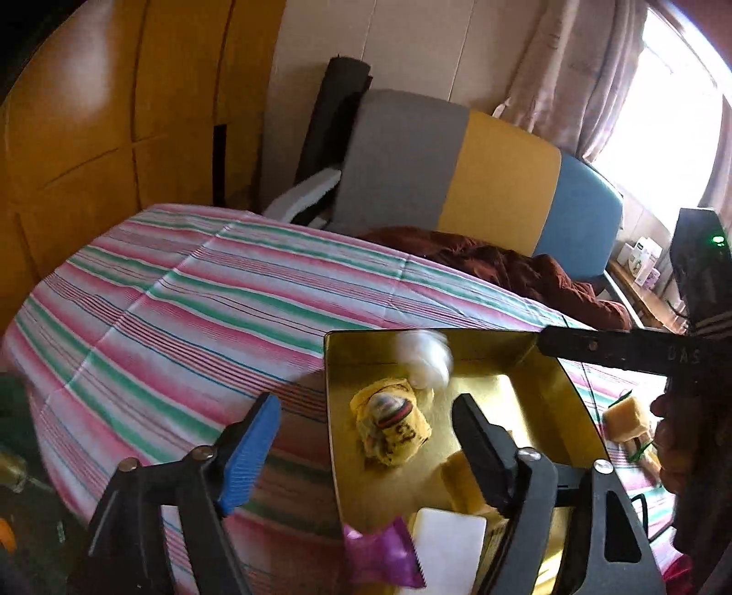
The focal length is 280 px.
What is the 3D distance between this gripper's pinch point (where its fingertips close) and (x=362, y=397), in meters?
0.10

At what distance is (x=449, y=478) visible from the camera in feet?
0.71

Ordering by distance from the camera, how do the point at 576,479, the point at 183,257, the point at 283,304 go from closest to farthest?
the point at 576,479 → the point at 283,304 → the point at 183,257

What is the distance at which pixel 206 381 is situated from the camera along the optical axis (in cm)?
24.5

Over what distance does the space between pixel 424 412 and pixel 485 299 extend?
0.25m

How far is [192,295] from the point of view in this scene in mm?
323

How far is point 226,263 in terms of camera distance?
0.39m

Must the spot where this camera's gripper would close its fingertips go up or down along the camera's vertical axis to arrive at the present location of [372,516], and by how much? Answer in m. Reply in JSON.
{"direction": "down", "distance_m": 0.123}

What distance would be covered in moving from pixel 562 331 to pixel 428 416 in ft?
0.54

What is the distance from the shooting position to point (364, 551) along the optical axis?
13.6cm

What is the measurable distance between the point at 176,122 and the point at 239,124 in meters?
0.37

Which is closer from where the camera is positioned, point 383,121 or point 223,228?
point 223,228

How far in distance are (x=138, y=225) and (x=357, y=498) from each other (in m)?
0.64

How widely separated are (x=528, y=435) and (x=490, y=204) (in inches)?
32.27

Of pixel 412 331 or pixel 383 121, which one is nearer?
pixel 412 331

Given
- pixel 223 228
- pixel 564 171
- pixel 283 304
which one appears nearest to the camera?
pixel 283 304

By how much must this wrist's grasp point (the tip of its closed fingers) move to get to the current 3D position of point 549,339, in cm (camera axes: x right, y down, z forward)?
(11.0, -2.3, 0.9)

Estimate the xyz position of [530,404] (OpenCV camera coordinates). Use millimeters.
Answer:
(205, 104, 293)

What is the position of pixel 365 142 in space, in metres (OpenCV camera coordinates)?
(0.005, -0.613, 0.830)

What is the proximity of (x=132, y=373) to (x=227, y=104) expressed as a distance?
1.04 metres

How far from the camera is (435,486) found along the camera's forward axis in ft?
0.69

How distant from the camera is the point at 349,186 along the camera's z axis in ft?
3.00

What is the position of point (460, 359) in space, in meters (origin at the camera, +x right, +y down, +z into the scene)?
(0.115, 0.047, 0.322)

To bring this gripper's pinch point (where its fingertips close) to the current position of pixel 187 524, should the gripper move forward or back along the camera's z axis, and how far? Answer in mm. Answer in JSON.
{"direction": "back", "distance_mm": 86}

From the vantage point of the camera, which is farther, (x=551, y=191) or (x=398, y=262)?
(x=551, y=191)

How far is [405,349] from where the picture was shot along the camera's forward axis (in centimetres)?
26.8

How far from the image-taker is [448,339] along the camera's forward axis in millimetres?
296
